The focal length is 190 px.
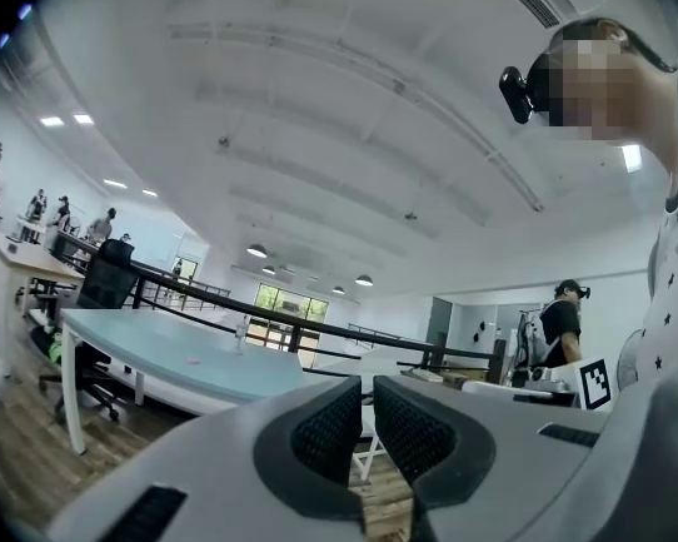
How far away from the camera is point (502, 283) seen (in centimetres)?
276.7

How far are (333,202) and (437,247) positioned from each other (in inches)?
118.04

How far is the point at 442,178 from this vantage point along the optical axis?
274.0 cm

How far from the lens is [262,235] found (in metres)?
6.715

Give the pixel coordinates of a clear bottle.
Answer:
[240,333]

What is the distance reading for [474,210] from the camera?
9.980ft

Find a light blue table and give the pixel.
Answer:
(150, 349)

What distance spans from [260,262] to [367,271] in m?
3.967

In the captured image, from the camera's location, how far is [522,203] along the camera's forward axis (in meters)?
2.289

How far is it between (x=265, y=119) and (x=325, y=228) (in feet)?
10.734

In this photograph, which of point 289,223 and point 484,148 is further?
point 289,223

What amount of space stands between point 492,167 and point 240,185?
5363 millimetres

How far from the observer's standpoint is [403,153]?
2577 millimetres

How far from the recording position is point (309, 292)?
6682mm

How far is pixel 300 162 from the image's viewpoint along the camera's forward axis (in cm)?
344.4

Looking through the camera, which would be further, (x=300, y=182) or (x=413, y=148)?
(x=300, y=182)

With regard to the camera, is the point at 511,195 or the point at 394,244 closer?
the point at 511,195

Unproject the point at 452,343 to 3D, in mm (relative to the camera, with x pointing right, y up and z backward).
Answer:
(3238, -2091, -4622)

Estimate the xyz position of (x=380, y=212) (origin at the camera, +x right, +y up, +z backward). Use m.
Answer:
(0.925, 1.344, -4.131)
